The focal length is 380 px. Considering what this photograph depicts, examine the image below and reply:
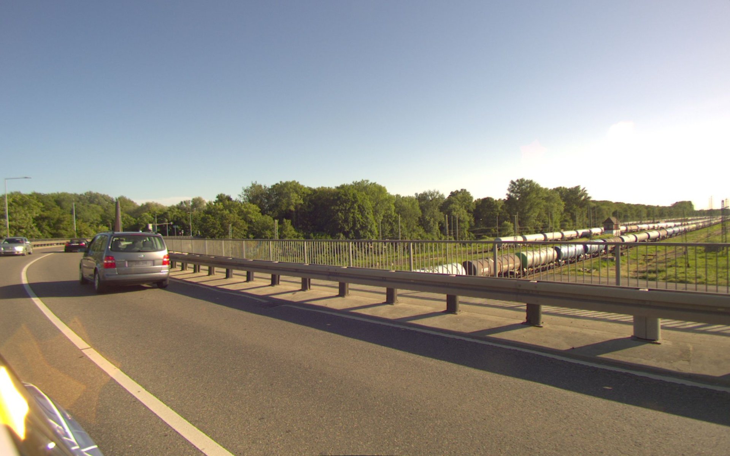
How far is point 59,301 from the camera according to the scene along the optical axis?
8645 millimetres

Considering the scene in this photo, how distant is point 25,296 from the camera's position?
954 centimetres

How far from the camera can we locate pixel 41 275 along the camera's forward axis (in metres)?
15.0

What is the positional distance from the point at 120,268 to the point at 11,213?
76.9 metres

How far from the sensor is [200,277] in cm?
1252

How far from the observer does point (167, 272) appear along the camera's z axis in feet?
30.9

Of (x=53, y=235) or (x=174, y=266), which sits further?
(x=53, y=235)

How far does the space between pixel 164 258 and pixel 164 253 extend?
13 centimetres

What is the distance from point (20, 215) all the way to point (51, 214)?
15.9ft

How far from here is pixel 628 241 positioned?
701cm

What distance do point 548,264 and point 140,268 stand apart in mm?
9221

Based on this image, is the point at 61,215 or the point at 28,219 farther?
the point at 61,215

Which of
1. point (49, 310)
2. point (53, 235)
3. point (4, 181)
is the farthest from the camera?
point (53, 235)

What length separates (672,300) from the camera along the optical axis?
437 cm

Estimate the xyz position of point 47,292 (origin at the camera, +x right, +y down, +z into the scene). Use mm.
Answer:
(-8324, 1720, 10134)

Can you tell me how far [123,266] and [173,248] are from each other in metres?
1.32

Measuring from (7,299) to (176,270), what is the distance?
3.97 meters

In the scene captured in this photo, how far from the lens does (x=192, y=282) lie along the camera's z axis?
11923 millimetres

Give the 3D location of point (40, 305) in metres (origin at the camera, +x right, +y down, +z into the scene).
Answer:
(-6.97, 1.67, 8.28)

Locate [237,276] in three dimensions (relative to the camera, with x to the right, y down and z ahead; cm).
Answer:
(-391, 156, 1218)

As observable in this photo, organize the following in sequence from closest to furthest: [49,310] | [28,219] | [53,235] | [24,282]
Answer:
[49,310] < [24,282] < [28,219] < [53,235]

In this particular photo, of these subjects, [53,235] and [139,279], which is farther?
[53,235]

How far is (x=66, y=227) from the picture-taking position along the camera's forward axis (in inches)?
2774
